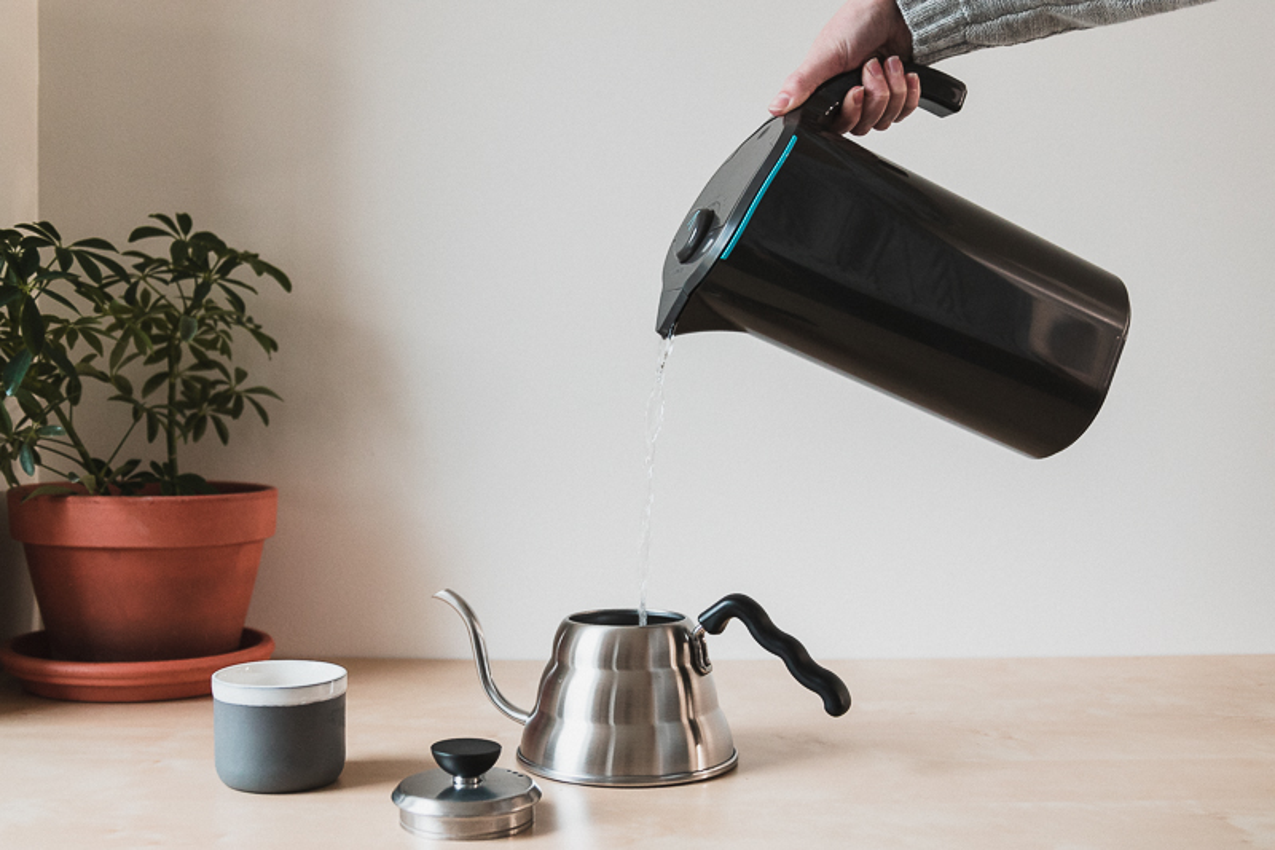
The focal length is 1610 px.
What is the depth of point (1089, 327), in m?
1.030
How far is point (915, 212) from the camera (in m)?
1.014
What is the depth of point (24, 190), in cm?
140.3
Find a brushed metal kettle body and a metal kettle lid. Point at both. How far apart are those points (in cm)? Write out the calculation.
Brushed metal kettle body: at (636, 696), depth ~ 104.7 cm
Metal kettle lid: at (466, 794), depth ~ 95.6 cm
Offset across the image ~ 11.0 cm
Depth offset = 104.7 - 95.6 = 9.1 cm
Distance = sqrt(offset across the image**2 + depth offset**2) = sqrt(11.0**2 + 9.1**2) = 14.3 cm
